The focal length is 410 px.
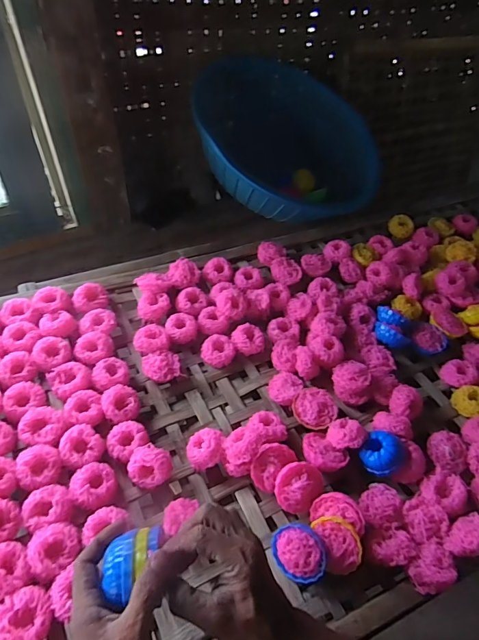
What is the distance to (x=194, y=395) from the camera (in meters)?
0.606

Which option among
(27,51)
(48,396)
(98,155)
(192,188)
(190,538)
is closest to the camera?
(190,538)

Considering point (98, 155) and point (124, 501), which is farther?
point (98, 155)

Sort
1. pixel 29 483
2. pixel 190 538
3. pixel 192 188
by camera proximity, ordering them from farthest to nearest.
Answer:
pixel 192 188
pixel 29 483
pixel 190 538

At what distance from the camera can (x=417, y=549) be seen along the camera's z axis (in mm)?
458

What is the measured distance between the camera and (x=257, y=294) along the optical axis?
2.280ft

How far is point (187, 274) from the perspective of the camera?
28.06 inches

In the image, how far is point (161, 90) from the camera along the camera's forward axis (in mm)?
878

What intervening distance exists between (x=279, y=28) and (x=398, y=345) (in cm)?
75.0

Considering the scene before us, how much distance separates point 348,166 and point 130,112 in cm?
49.6

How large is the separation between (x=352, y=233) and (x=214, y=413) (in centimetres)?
50.2

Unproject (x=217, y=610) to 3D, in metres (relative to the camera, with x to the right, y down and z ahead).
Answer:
(-0.017, 0.233, 0.326)

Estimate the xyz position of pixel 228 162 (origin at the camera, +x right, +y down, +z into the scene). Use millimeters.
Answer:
(-21, -296, 766)

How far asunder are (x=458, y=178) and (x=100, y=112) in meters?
1.123

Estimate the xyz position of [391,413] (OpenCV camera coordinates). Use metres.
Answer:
(0.215, 0.132, 0.575)

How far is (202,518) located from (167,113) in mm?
855

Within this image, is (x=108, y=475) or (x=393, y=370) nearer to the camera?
(x=108, y=475)

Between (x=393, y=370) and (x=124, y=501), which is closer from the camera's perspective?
(x=124, y=501)

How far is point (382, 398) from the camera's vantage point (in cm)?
58.7

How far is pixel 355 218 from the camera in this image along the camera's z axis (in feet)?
3.063

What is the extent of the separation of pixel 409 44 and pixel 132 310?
3.334 feet

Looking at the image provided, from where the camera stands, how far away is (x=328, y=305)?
68.6 centimetres

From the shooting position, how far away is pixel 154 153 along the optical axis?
3.139 feet
